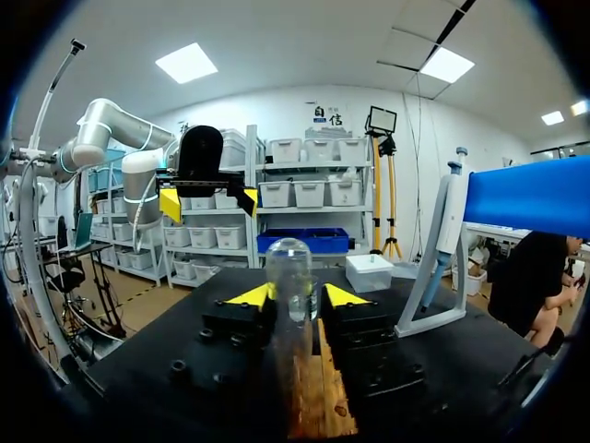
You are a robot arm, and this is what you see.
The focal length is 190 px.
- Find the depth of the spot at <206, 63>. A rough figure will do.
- About 149 centimeters
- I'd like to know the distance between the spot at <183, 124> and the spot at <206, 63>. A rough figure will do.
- About 120 centimeters
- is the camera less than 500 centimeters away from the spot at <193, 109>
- Yes
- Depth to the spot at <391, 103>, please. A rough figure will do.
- About 218 centimeters
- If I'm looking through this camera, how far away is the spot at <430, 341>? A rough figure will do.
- About 22 centimeters
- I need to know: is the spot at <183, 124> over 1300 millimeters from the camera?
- Yes
